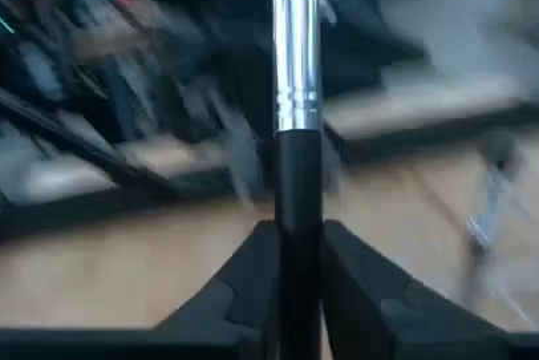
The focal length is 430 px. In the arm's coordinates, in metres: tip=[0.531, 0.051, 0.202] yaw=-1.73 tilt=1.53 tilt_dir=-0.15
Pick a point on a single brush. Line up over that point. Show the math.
Single brush: at (294, 97)
Going straight down, the gripper lands at: (294, 250)
Error right in the picture ≈ 0.005 m
Error up in the picture ≈ 0.006 m
Picture right, in the arm's axes = (cos(yaw), sin(yaw)) = (cos(-1.73), sin(-1.73)) = (-0.159, -0.987)
Picture up, in the arm's axes = (-sin(yaw), cos(yaw)) = (0.987, -0.159)
Move = error right × picture right + error up × picture up = 0.005 × (-0.159, -0.987) + 0.006 × (0.987, -0.159) = (0.005, -0.006) m
New position = tip + move = (0.531, 0.051) + (0.005, -0.006) = (0.536, 0.045) m
Distance to move = √(0.005² + (-0.006)²) = 0.008 m
Lined up already (within 0.02 m)? 0.008 < 0.02, so yes
